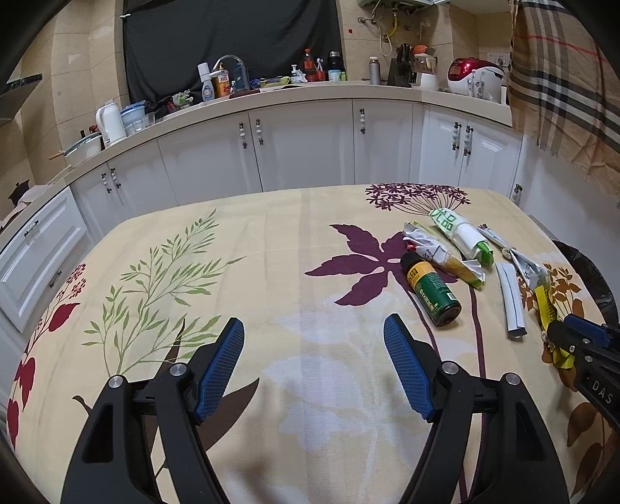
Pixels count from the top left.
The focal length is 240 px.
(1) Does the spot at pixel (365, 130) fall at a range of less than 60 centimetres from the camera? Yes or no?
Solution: No
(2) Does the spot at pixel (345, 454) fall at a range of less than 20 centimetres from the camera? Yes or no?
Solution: Yes
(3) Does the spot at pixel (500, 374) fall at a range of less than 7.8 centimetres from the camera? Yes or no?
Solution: No
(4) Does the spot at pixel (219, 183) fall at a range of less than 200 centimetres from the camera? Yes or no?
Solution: Yes
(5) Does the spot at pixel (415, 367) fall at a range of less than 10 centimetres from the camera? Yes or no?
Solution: Yes
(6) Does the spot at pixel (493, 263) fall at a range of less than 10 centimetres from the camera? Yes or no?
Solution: No
